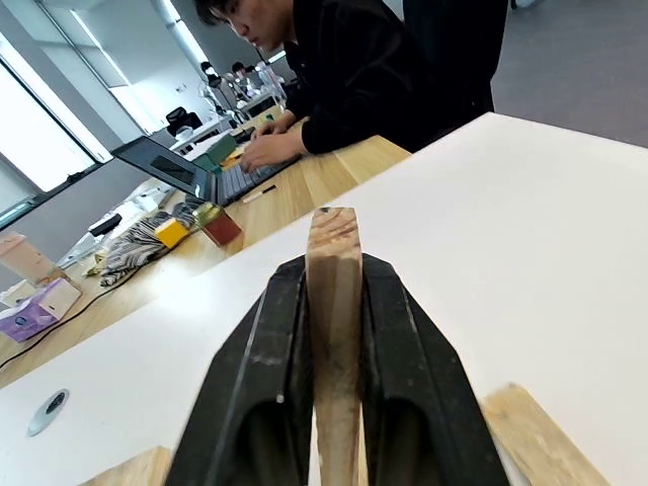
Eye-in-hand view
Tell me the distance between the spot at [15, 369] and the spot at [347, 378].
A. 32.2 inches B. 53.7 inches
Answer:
A
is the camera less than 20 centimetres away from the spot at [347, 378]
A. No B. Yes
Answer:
B
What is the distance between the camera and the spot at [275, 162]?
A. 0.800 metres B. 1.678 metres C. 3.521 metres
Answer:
A
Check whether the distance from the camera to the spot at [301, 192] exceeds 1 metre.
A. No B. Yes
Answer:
A
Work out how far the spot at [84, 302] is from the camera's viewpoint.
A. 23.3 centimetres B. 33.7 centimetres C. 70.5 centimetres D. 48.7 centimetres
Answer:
C
